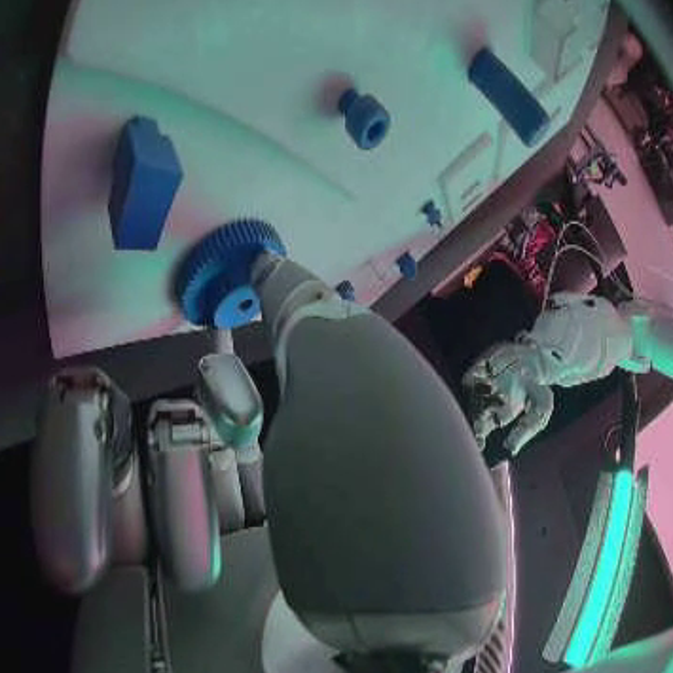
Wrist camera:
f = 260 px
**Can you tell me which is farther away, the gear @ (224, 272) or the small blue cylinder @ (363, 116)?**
The gear

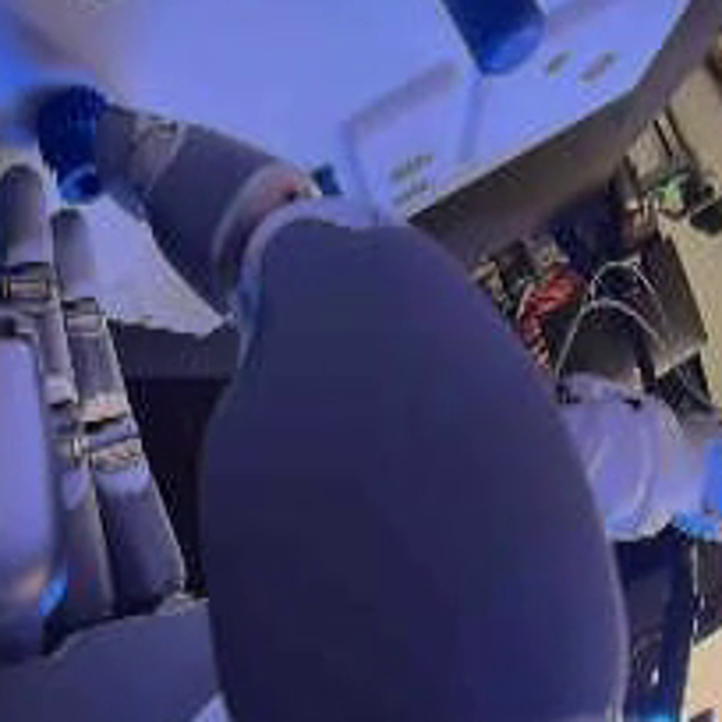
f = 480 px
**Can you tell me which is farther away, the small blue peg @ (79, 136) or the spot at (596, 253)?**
The spot at (596, 253)

